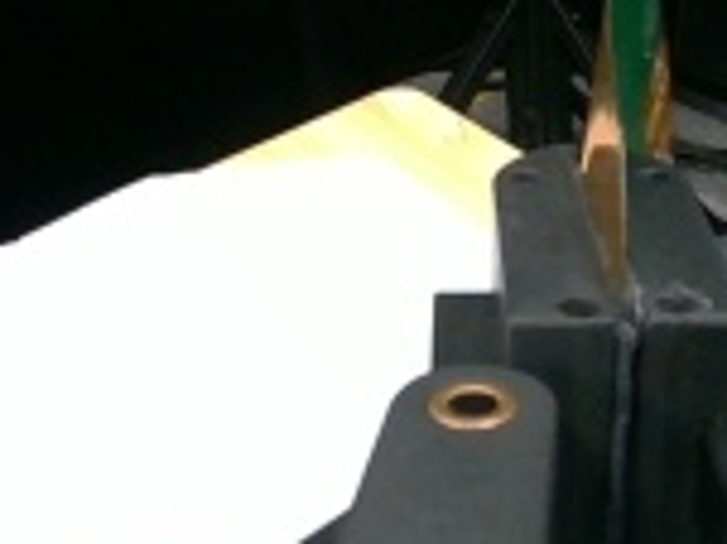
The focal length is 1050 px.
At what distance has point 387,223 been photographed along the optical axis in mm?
548

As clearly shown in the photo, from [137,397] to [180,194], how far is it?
0.148 metres

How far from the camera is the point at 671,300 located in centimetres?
7.7

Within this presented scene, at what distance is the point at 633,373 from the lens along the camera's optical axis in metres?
0.078

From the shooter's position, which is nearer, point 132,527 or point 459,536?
point 459,536

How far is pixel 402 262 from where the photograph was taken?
0.524m

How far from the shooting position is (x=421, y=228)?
1.781ft

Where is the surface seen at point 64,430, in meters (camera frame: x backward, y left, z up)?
(-0.467, 0.123, -0.065)

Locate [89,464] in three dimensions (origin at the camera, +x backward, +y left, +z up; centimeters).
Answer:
(-45.0, 10.8, -7.6)

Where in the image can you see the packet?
(628, 64)

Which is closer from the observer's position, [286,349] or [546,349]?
[546,349]

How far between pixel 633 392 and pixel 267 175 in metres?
0.527

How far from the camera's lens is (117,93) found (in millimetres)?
1369

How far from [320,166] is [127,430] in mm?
198

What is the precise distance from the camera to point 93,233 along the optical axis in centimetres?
57.1

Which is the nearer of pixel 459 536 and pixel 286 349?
pixel 459 536

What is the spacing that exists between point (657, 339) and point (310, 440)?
0.377 metres

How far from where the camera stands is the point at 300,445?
0.444 m
